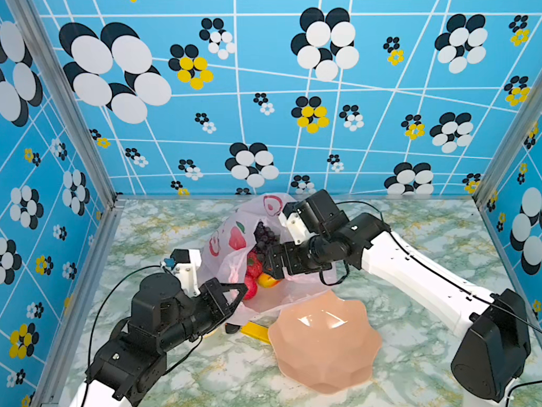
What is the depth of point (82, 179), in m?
1.122
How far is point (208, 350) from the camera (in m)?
0.917
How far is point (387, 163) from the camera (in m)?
1.180
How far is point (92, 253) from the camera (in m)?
1.159
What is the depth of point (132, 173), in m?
1.205
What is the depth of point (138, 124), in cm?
106.0
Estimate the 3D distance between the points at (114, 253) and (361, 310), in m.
0.696
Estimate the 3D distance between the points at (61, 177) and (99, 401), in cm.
71.7
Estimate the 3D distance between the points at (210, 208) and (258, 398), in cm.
58.7
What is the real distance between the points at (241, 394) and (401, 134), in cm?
80.9
